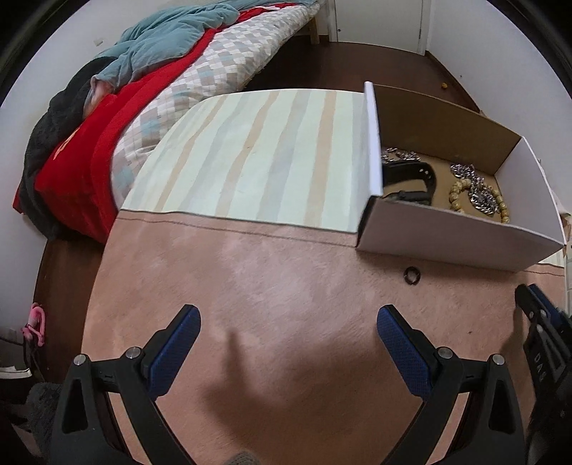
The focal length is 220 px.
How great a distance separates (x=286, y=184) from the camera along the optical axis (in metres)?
0.187

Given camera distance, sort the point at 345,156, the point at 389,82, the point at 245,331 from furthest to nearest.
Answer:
the point at 389,82 → the point at 345,156 → the point at 245,331

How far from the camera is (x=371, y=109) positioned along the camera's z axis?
11.7 centimetres

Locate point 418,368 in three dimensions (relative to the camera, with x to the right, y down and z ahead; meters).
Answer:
(0.050, 0.049, 0.063)

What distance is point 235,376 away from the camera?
0.131m

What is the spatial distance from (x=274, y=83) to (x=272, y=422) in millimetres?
1423

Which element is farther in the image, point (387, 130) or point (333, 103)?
point (333, 103)

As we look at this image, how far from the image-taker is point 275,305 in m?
0.148

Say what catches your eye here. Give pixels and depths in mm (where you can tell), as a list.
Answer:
- black band (409, 175)
- striped cloth (268, 150): 207 mm
- white cardboard box (447, 229): 97 mm
- pink cloth (286, 286): 153 mm
- wooden bead bracelet (461, 195)
- bed (107, 118)

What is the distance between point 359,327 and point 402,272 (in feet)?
0.165

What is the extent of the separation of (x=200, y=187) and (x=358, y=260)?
0.529 feet

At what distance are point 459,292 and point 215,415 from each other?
20.7 centimetres

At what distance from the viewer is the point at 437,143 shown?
0.532 feet

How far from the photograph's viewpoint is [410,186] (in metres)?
0.168

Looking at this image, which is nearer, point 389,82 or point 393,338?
point 393,338

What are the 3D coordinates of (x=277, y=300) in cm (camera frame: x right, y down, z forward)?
(-0.7, 4.1, 15.0)

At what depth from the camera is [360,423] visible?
106mm

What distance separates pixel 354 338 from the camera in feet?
0.434
